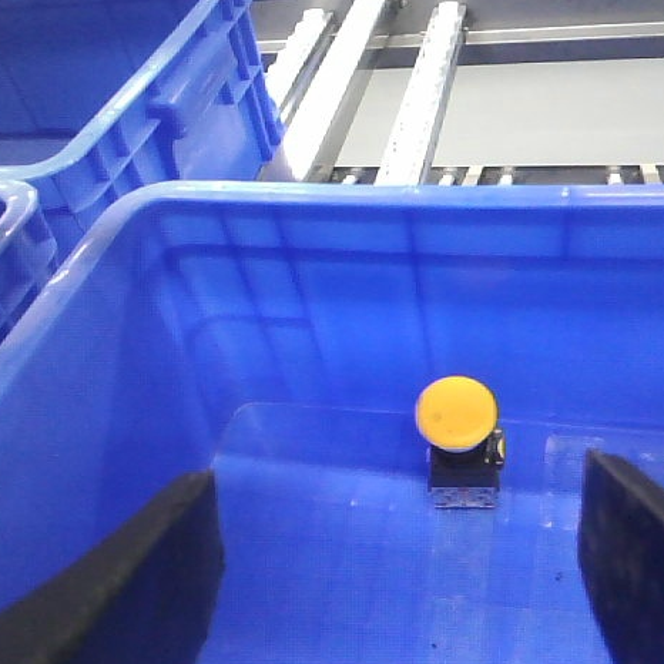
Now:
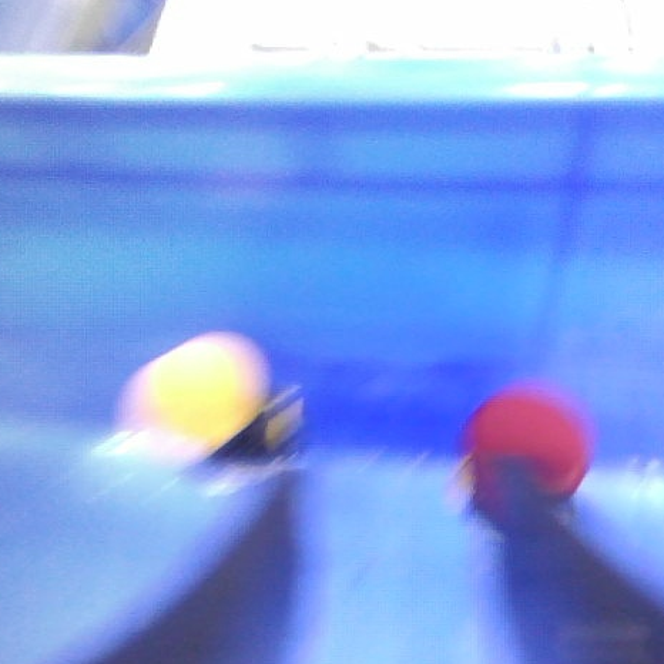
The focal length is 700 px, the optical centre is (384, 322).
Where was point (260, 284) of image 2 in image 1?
[480, 347]
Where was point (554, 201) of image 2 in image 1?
out of view
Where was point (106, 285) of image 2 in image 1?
[361, 350]
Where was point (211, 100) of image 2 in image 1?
[498, 204]
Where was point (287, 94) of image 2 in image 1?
[548, 200]
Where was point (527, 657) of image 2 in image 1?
on the gripper
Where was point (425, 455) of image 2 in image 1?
hidden
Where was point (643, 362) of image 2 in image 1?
out of view
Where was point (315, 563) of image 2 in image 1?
on the gripper
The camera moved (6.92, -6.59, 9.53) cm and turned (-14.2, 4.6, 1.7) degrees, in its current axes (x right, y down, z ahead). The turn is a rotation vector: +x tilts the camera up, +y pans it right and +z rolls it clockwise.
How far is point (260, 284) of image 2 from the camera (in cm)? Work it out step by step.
Match in image 1: (480, 347)
Lens distortion: small
Without the rotation = (480, 347) rotated by (14.2, -4.6, -1.7) degrees = (423, 170)
Parallax in x = 423 - 260 = 163 px
Pixels from centre = 423 - 384 = 39 px
Depth = (focal length * move right - pixels from centre * move ahead) / parallax = (700 * 6.92 - 39 * 9.53) / 163 = (4844 - 371.67) / 163 = 4472.33 / 163 = 27.4 cm
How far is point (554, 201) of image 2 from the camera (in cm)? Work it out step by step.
Match in image 1: out of view, so can't triangulate
Depth ~ 21.1 cm
